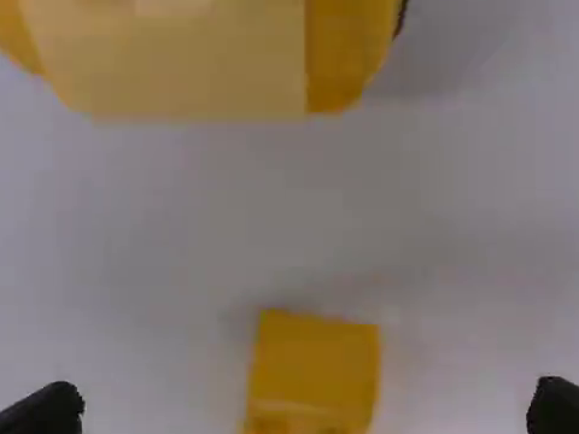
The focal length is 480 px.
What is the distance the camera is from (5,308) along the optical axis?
0.401ft

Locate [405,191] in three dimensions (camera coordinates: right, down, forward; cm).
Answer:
(2.5, -0.6, 10.2)

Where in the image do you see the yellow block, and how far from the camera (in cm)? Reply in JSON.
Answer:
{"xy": [310, 389], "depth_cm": 10.8}

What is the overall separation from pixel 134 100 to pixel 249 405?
74 millimetres

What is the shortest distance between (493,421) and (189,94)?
0.432ft

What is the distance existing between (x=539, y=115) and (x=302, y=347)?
0.073m

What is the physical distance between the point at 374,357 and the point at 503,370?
4.2 cm

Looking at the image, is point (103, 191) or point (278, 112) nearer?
point (278, 112)

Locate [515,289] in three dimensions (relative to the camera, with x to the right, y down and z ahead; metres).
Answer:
(0.056, 0.018, 0.114)

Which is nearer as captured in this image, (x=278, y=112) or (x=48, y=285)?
(x=278, y=112)

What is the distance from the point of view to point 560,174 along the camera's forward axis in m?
0.099

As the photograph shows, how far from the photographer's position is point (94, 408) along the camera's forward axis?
0.140 meters

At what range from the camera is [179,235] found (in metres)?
0.110

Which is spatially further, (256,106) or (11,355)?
(11,355)

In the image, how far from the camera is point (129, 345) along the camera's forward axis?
0.127 metres

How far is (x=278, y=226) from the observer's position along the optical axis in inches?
4.24

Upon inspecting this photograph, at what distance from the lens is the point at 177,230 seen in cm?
10.9

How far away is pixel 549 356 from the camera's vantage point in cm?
12.4
